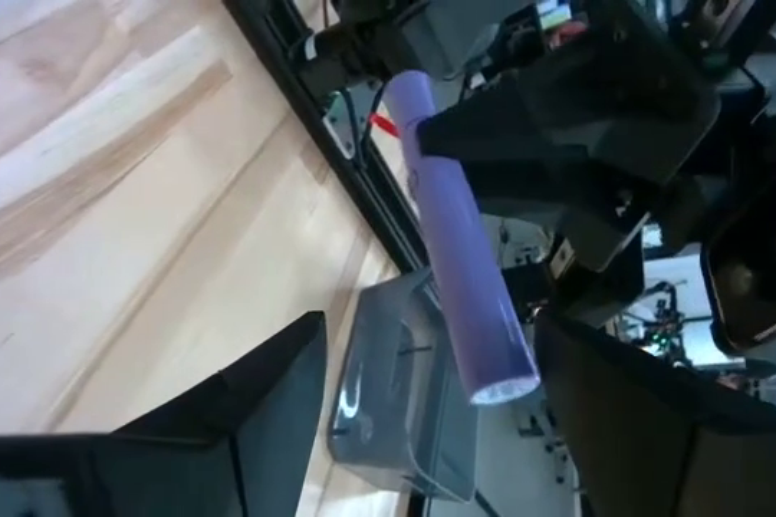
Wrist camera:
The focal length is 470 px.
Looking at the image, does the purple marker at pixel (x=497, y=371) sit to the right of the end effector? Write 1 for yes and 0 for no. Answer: 1
